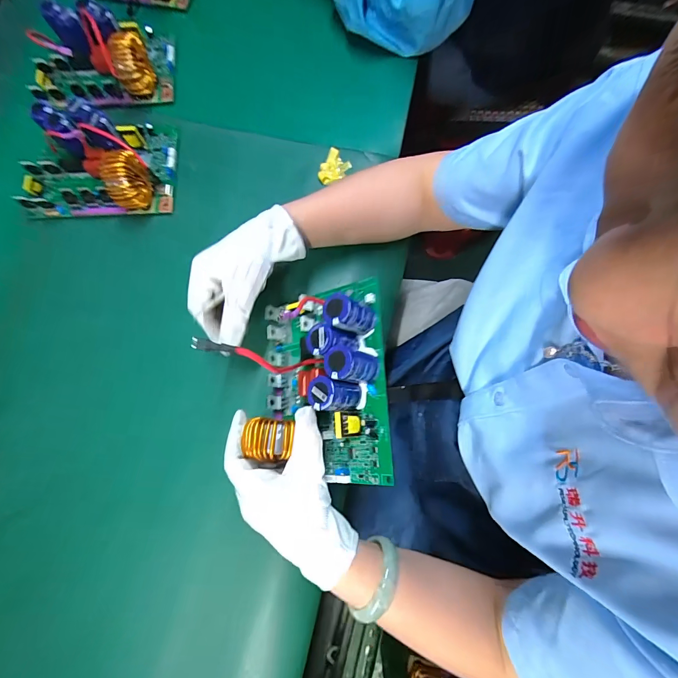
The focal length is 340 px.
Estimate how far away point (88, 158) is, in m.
0.42
